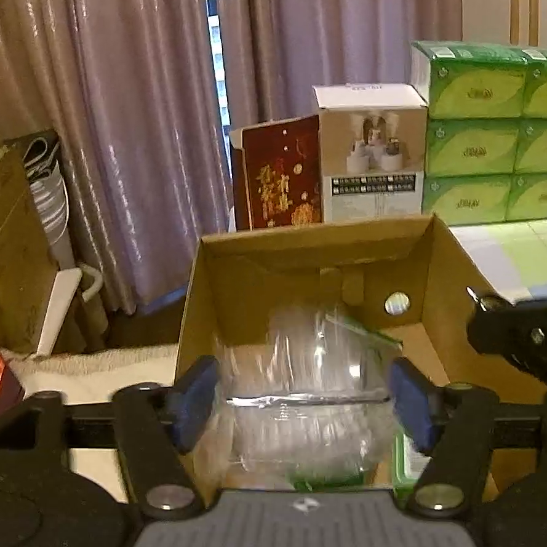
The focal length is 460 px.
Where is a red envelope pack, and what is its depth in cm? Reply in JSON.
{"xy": [281, 183], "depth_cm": 54.8}
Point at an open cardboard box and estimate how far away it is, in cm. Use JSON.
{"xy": [444, 257], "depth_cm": 37.6}
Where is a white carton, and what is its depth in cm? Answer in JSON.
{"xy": [370, 151], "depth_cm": 54.3}
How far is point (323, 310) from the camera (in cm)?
42.0
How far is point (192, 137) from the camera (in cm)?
145.4
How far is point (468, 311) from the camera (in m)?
0.340
